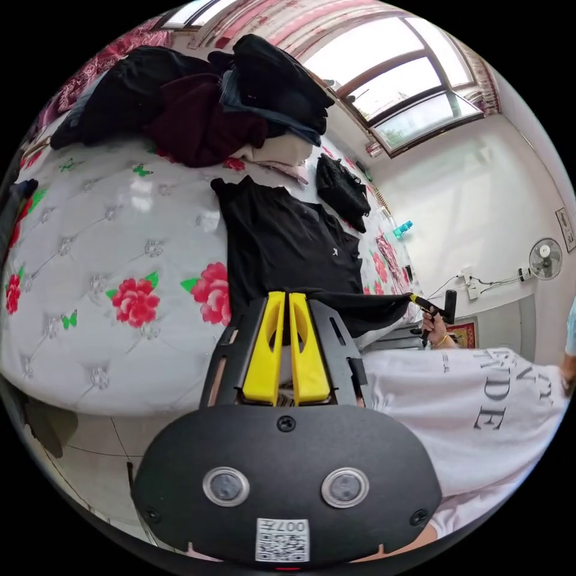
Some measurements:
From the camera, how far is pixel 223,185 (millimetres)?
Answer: Close to 412 millimetres.
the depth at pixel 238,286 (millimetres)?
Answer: Depth: 391 millimetres.
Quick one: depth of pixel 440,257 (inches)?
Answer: Roughly 61.6 inches from the viewpoint.
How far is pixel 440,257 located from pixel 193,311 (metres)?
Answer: Best guess: 2.458 metres.
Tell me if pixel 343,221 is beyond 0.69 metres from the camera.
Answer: Yes.
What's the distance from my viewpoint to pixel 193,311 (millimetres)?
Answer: Roughly 318 millimetres from the viewpoint.
